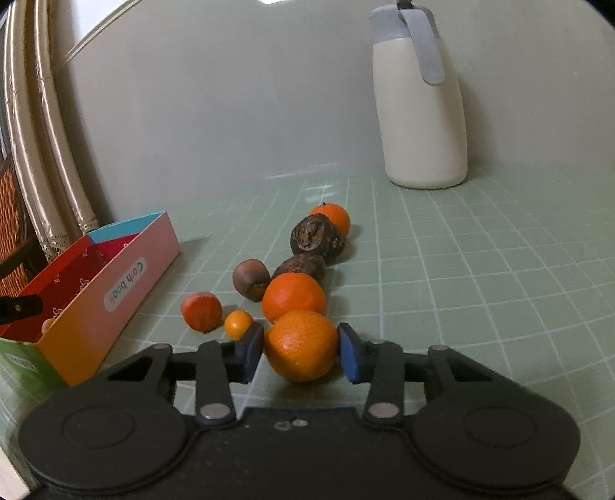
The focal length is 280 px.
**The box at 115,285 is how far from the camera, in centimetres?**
about 21.7 centimetres

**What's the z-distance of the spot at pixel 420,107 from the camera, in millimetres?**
about 288 millimetres

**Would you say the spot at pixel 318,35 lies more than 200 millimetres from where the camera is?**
yes

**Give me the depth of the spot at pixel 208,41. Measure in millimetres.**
about 400 millimetres

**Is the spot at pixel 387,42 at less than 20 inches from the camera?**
yes

